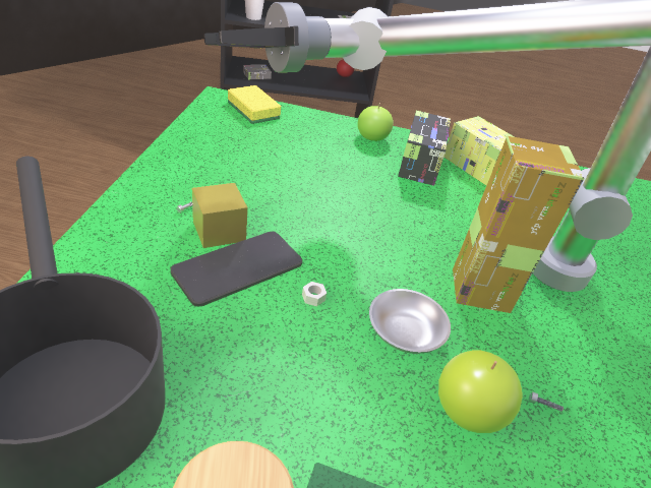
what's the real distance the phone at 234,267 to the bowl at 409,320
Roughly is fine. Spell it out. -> Twenty-two centimetres.
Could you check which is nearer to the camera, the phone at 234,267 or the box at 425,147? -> The phone.
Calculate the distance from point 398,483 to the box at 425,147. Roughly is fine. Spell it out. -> Fifty-three centimetres.
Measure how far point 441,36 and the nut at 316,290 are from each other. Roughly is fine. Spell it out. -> Thirty-five centimetres.
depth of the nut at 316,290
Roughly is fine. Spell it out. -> Sixty-three centimetres.
